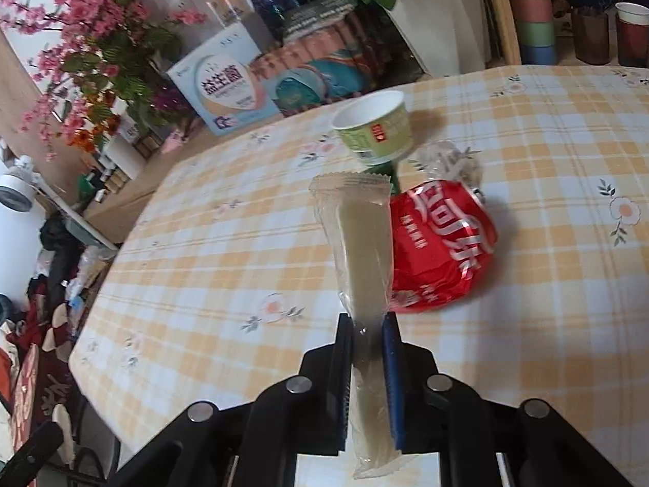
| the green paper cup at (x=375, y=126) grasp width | 2.9 inches |
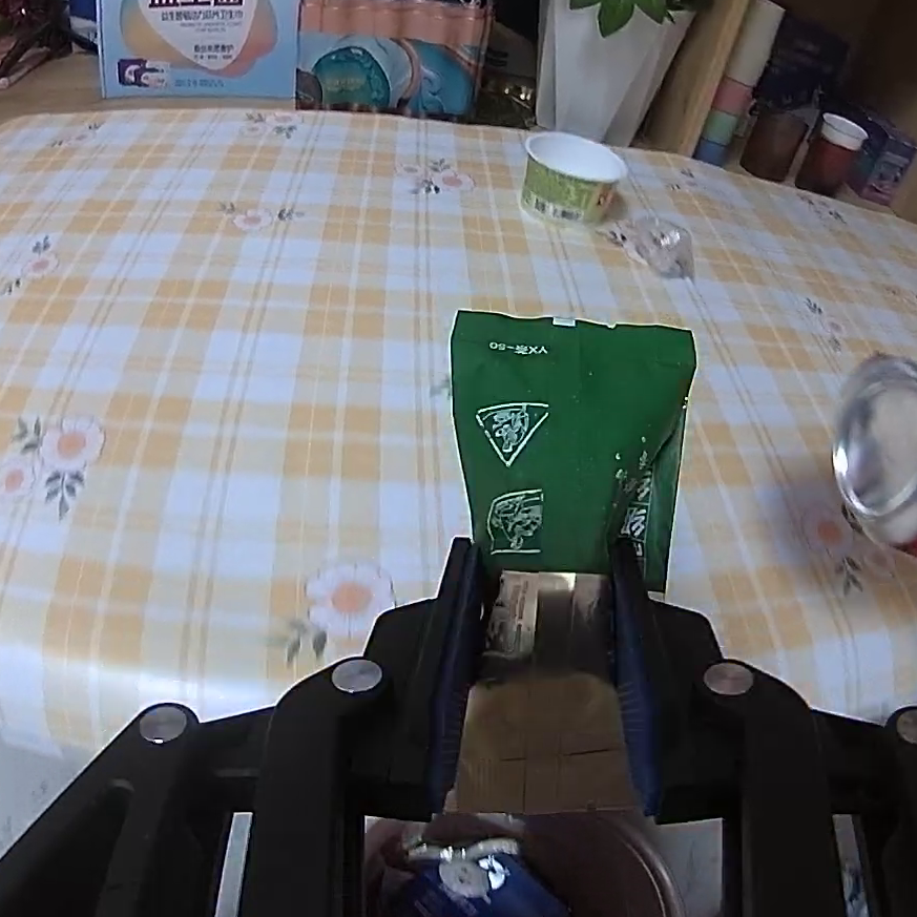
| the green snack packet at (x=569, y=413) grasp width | 1.6 inches |
